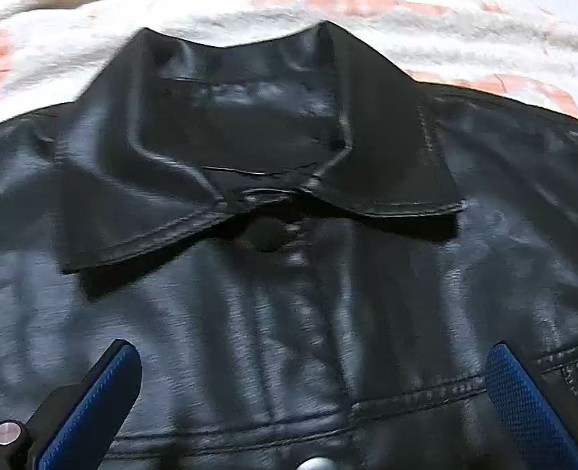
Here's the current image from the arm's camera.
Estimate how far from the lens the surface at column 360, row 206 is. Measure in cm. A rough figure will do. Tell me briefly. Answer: The surface at column 360, row 206 appears at a camera distance of 18 cm.
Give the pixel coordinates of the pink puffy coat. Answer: I can't see the pink puffy coat here.
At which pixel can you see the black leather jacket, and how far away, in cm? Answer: column 283, row 286, 17 cm
